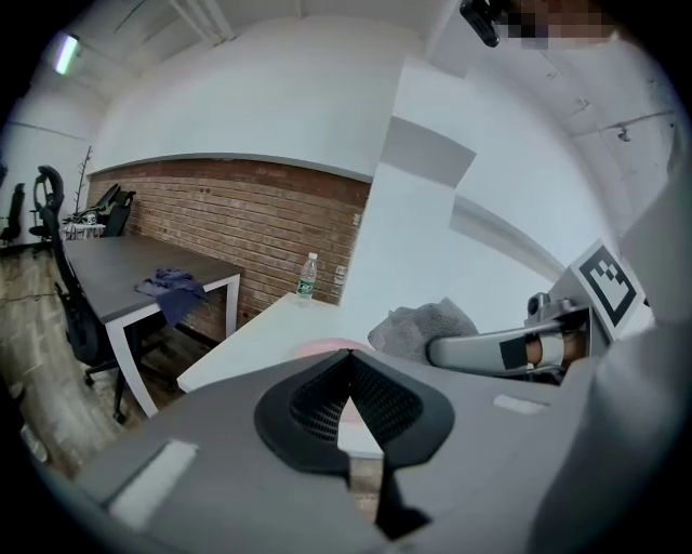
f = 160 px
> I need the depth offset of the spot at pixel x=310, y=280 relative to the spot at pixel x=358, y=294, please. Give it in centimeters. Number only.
-13.4
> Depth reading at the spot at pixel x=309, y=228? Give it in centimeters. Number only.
91.3
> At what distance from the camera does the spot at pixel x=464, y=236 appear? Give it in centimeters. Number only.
90.9
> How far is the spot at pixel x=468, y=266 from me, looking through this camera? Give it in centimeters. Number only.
94.1
